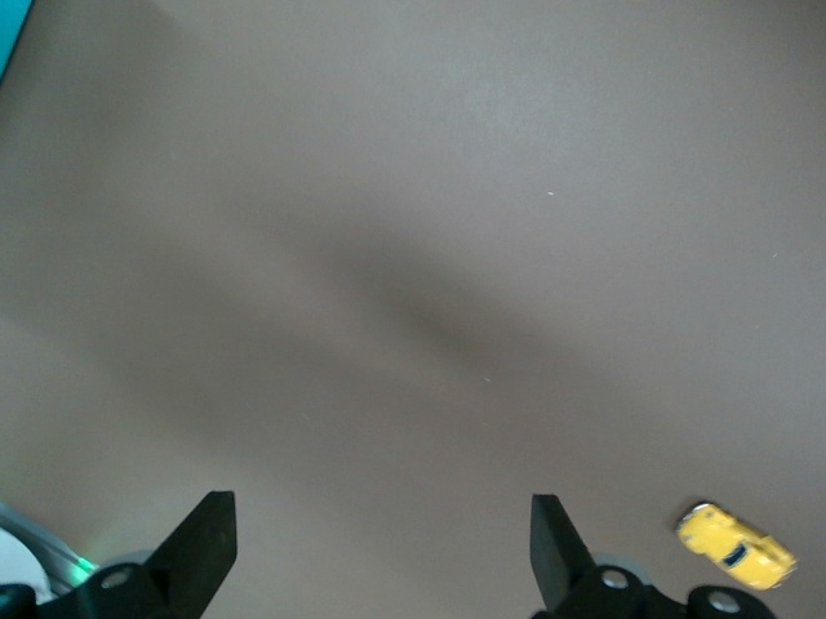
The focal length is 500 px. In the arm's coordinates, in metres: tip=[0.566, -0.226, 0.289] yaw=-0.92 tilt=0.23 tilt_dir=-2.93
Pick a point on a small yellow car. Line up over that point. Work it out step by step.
Small yellow car: pixel (736, 546)
Where the gripper would land: (438, 287)
Gap right in the picture ≈ 0.270 m
Gap up in the picture ≈ -0.231 m
Picture right, in the arm's axes = (cos(yaw), sin(yaw)) = (cos(-0.92), sin(-0.92)) = (0.606, -0.796)
Picture up, in the arm's axes = (-sin(yaw), cos(yaw)) = (0.796, 0.606)
Move = gap right × picture right + gap up × picture up = 0.270 × (0.606, -0.796) + (-0.231) × (0.796, 0.606) = (-0.020, -0.355) m
New position = tip + move = (0.566, -0.226) + (-0.020, -0.355) = (0.546, -0.581) m
Length of the move = √((-0.020)² + (-0.355)²) = 0.356 m
Lined up already (within 0.02 m)? 0.356 ≥ 0.02, so no
